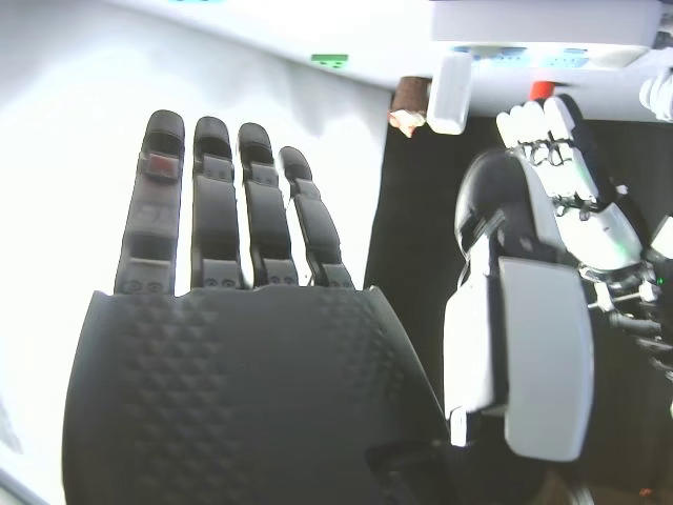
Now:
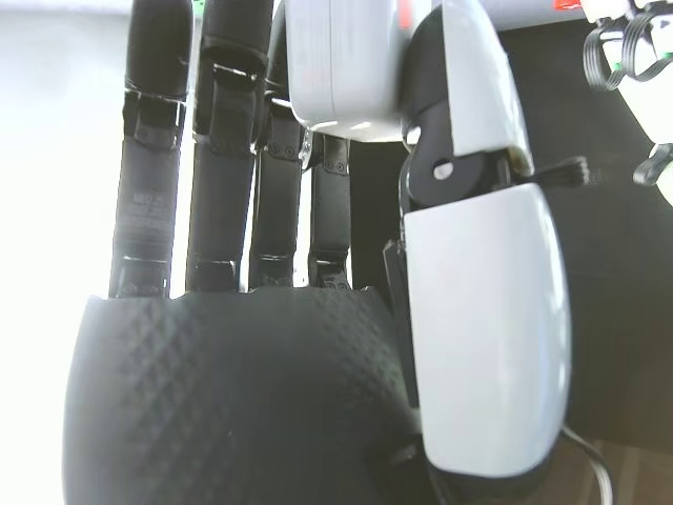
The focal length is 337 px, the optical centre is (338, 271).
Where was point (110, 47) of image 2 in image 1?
[268, 70]
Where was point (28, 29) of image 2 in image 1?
[233, 48]
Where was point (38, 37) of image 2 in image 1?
[236, 53]
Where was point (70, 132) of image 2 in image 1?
[235, 111]
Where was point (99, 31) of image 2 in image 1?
[266, 59]
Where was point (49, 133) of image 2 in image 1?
[225, 108]
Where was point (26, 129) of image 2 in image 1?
[214, 102]
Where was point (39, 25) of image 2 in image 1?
[239, 47]
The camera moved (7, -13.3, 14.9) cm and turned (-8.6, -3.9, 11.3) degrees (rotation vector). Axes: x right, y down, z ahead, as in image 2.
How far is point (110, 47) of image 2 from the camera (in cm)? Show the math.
Same point in image 1: (268, 70)
Lens distortion: too large to triangulate
Depth by eye ≈ 27.4 cm
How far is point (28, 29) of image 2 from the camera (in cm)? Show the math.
Same point in image 1: (233, 48)
Lens distortion: too large to triangulate
Depth by eye ≈ 23.4 cm
